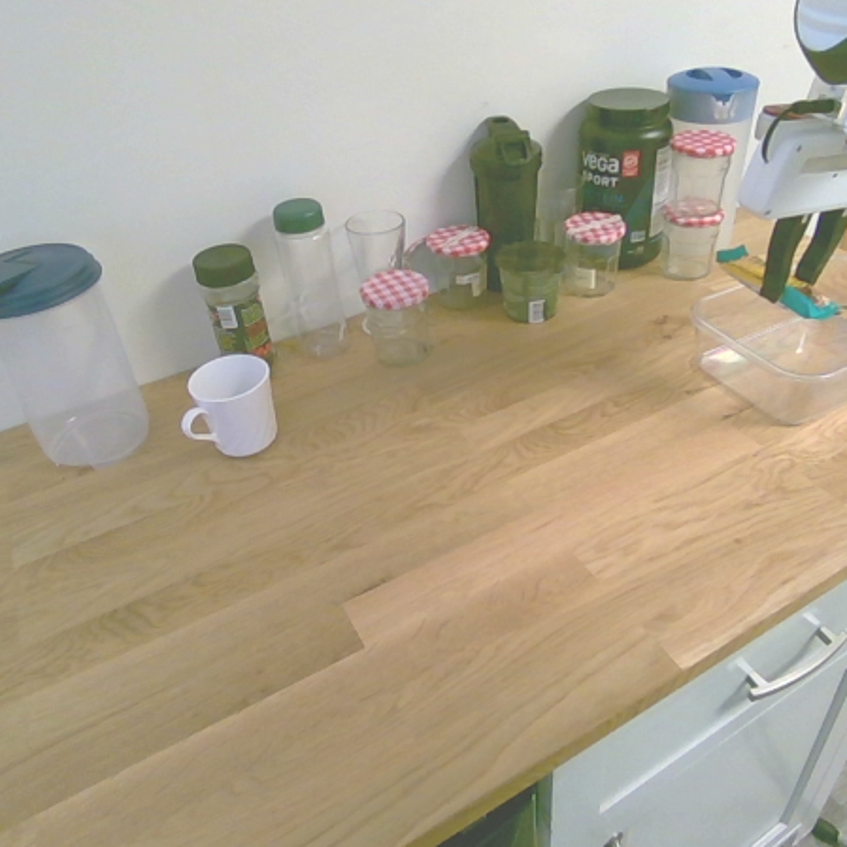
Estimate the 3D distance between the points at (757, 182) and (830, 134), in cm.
6.7
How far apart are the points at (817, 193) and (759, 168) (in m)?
0.068
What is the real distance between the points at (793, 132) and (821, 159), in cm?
4.8
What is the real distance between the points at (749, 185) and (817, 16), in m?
0.158
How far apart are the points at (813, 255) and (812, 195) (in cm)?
9.5
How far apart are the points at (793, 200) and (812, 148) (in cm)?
4.5
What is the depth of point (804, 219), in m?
0.669
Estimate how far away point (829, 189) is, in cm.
65.0
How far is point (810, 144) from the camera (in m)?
0.605
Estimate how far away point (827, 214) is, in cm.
69.9
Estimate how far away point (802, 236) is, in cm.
68.2
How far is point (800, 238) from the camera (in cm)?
68.2
